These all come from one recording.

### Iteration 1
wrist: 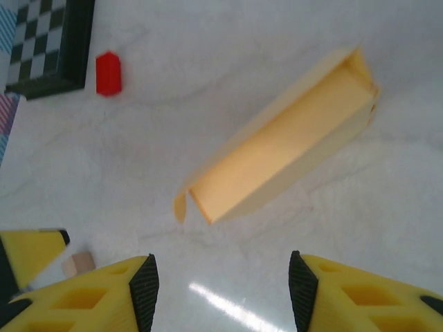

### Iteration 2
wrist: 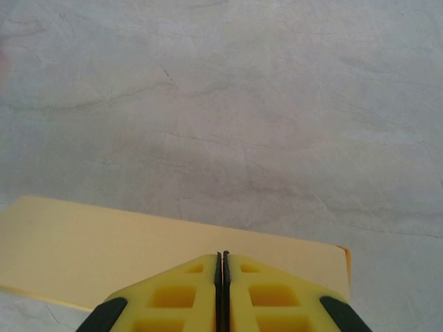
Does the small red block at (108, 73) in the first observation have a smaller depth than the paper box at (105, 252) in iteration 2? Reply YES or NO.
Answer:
NO
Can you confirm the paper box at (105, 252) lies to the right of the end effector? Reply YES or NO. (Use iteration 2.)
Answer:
NO
